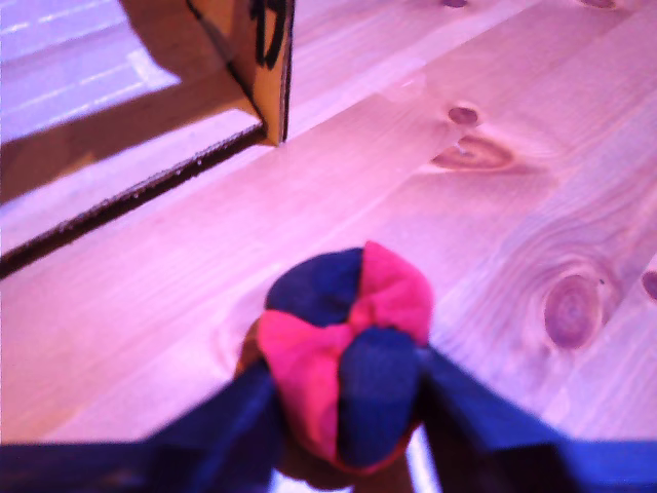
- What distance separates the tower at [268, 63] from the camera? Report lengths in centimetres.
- ~17.7 cm.
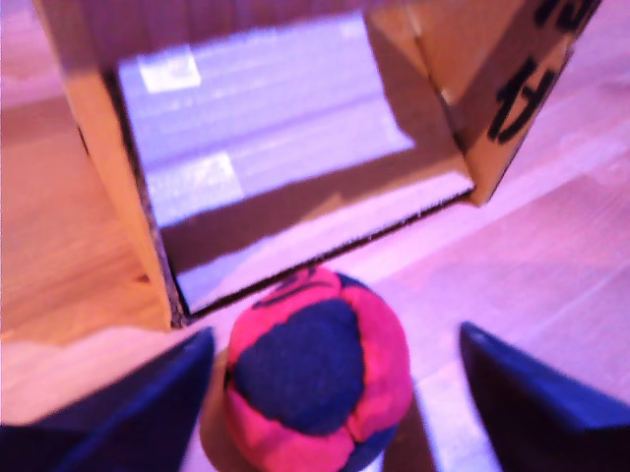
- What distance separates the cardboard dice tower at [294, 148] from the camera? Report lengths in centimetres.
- ~18.0 cm.
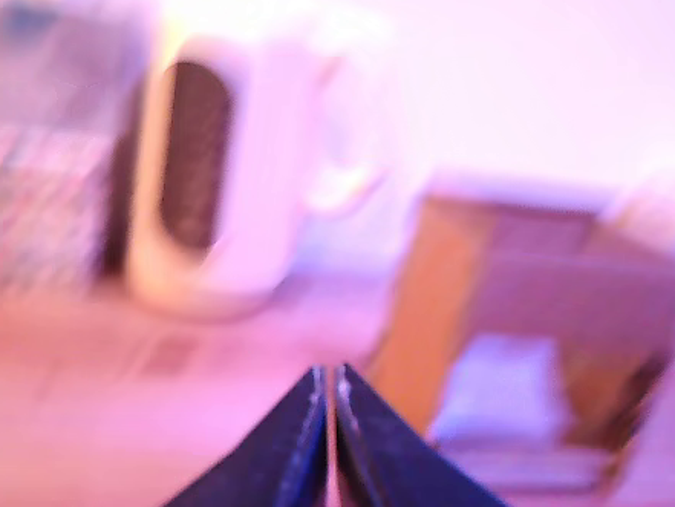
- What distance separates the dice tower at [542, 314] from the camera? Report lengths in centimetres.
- ~43.7 cm.
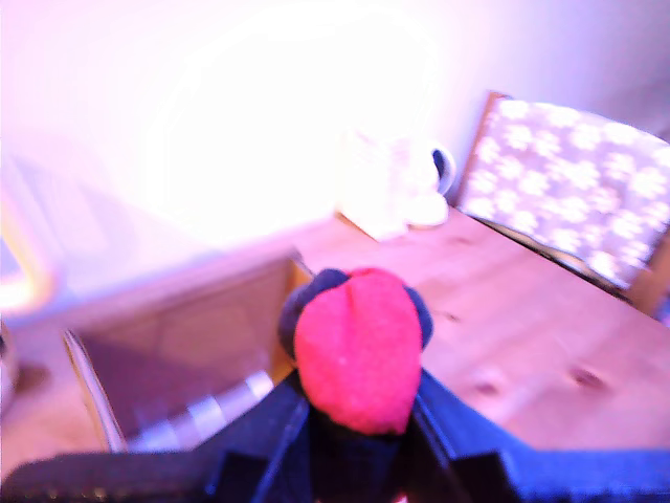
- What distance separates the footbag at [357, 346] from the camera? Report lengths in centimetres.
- ~8.7 cm.
